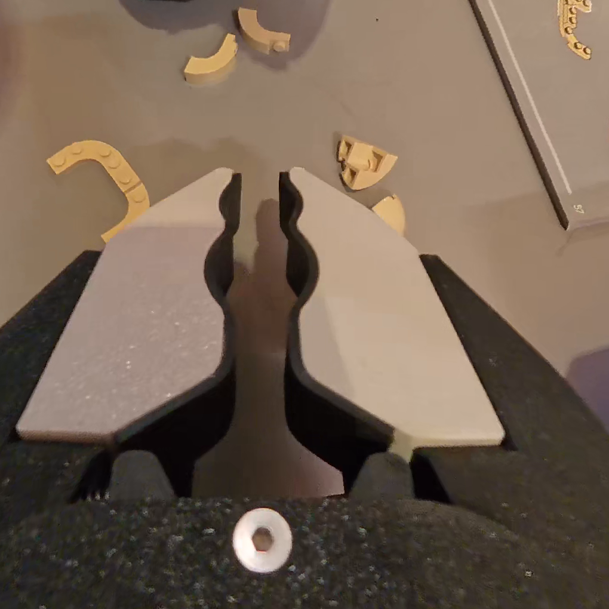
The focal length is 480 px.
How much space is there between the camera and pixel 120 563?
5.2 centimetres

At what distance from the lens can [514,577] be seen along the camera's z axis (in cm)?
5.6

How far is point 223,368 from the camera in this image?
0.245 feet

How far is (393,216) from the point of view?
0.564 ft

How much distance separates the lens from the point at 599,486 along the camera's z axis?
6.8 centimetres

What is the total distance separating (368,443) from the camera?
0.238ft
